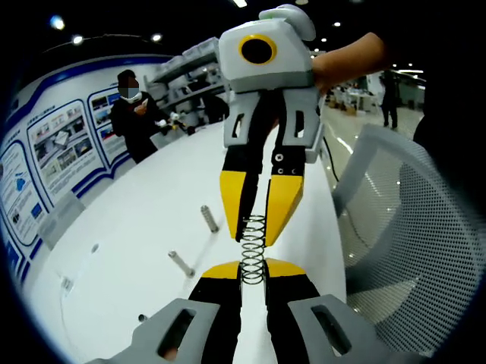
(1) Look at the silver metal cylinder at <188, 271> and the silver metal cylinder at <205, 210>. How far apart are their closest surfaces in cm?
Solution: About 8.4 cm
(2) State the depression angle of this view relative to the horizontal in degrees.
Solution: About 29°
